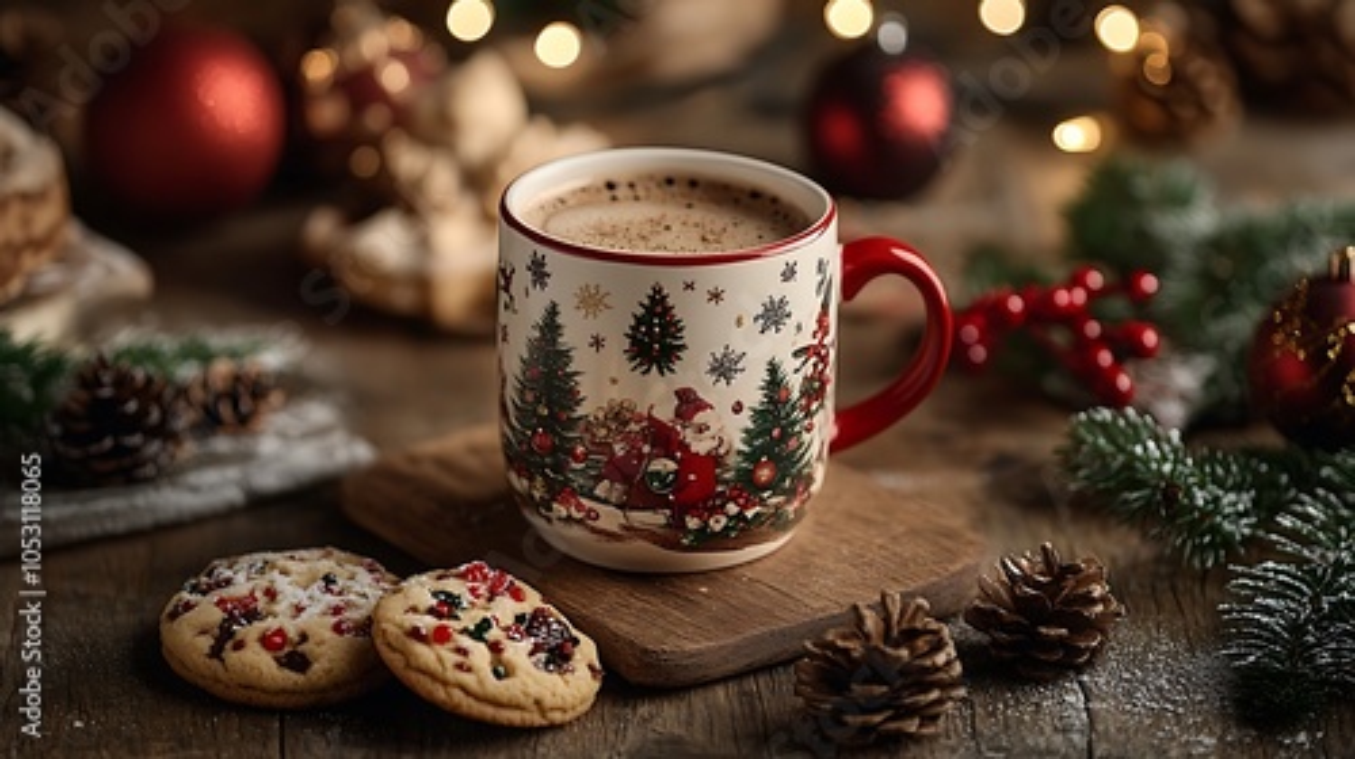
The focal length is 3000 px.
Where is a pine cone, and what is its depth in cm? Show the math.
Position in the image: (882, 673)
Edge pixels: (806, 703), (952, 646)
Size in the image = √((952 - 806)² + (703 - 646)²) = 157 px
Actual size ≈ 3.8 cm
Depth = focal length · actual size / size in the image = 3000 · 3.8 / 157 = 72.6 cm
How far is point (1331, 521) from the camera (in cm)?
79.4
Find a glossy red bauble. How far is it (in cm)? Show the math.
Position in the image: (188, 126)
Edge pixels: (98, 182), (272, 69)
Size in the image = √((272 - 98)² + (182 - 69)²) = 207 px
Actual size ≈ 7.0 cm
Depth = focal length · actual size / size in the image = 3000 · 7.0 / 207 = 101.4 cm
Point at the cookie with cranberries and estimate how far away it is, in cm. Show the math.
Position in the image: (280, 627)
Edge pixels: (161, 638), (369, 619)
Size in the image = √((369 - 161)² + (638 - 619)²) = 209 px
Actual size ≈ 5.2 cm
Depth = focal length · actual size / size in the image = 3000 · 5.2 / 209 = 74.6 cm
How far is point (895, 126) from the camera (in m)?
1.004
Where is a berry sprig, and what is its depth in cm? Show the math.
Position in the image: (1066, 329)
Edge pixels: (955, 321), (1158, 334)
Size in the image = √((1158 - 955)² + (334 - 321)²) = 203 px
Actual size ≈ 5.9 cm
Depth = focal length · actual size / size in the image = 3000 · 5.9 / 203 = 87.2 cm
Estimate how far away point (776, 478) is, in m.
0.765
